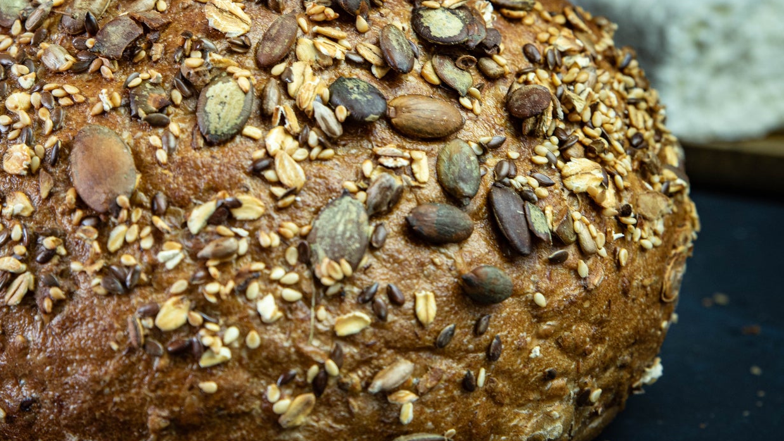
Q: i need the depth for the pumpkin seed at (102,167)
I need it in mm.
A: Approx. 295 millimeters
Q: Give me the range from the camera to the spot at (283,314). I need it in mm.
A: Approx. 290 millimeters
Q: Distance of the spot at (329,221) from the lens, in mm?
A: Approx. 293 millimeters
